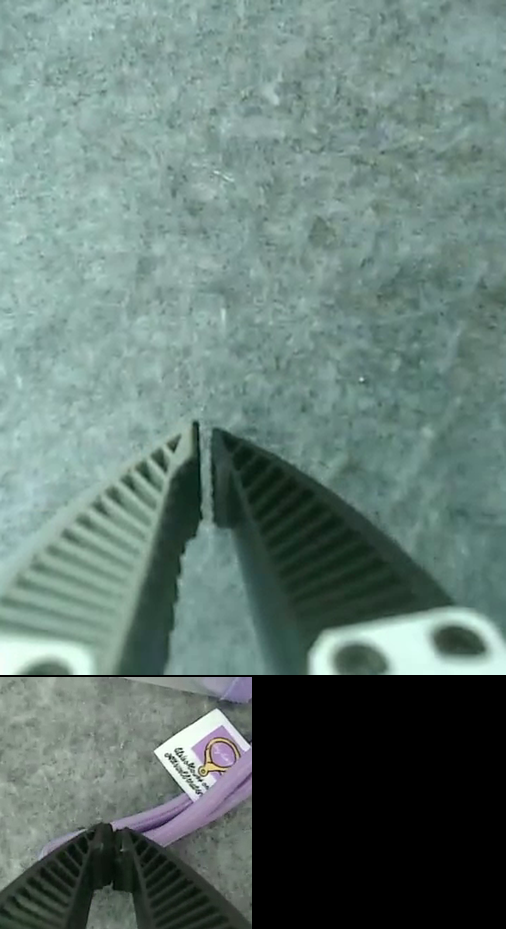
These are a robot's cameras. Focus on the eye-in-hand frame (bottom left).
The small white label near x=203, y=753 is roughly 0.029 m across.
